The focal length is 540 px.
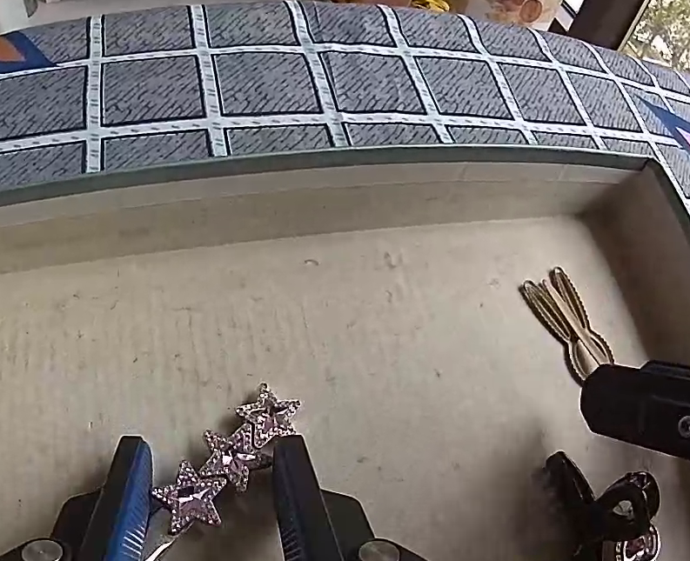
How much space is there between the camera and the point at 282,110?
187mm

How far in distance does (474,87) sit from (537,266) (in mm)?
88

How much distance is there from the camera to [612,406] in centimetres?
13.2

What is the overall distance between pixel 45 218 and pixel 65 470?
0.065m

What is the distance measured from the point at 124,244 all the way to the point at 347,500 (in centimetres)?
9.2

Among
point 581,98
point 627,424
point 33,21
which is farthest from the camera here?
point 33,21

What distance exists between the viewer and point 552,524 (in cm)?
13.4

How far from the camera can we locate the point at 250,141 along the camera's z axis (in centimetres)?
17.8

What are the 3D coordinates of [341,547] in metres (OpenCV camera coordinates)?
(0.001, 0.044, 0.082)

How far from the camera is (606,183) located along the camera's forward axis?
18.0 centimetres

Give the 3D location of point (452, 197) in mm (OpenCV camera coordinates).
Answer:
(34, -26, 165)

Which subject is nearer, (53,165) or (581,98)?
(53,165)

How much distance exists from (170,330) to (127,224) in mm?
31

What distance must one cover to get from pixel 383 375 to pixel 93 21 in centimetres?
18.4

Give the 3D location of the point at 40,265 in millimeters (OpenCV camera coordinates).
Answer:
(-86, -5, 135)

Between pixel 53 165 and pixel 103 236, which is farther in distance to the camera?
pixel 53 165

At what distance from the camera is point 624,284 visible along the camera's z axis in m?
0.184

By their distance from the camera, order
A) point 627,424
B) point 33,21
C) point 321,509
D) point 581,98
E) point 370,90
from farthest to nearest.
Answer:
point 33,21 → point 581,98 → point 370,90 → point 627,424 → point 321,509

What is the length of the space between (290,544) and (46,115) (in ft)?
0.538

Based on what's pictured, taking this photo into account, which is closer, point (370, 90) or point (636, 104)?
point (370, 90)

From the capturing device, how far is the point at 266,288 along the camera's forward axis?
0.149 metres

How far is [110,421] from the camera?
122 mm

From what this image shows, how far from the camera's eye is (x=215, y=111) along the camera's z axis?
0.181 meters
